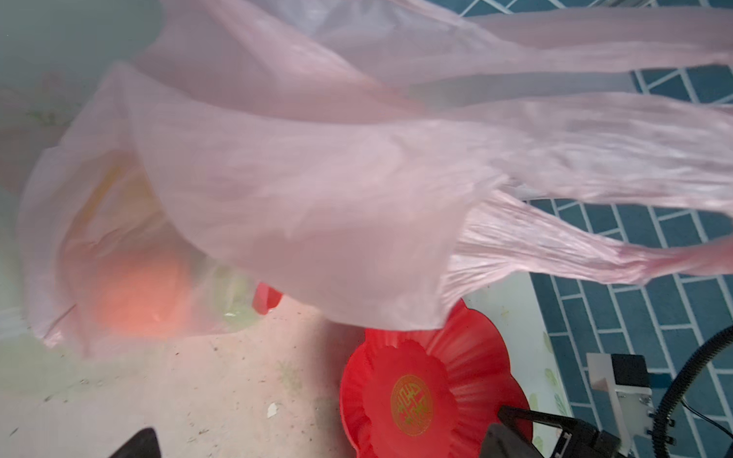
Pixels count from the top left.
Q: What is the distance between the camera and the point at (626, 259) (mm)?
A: About 161 mm
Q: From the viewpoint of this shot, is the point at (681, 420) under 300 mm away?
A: No
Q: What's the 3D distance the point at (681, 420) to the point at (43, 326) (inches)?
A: About 32.0 in
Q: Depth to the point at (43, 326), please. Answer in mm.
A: About 191 mm
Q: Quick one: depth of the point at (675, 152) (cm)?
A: About 9.8 cm
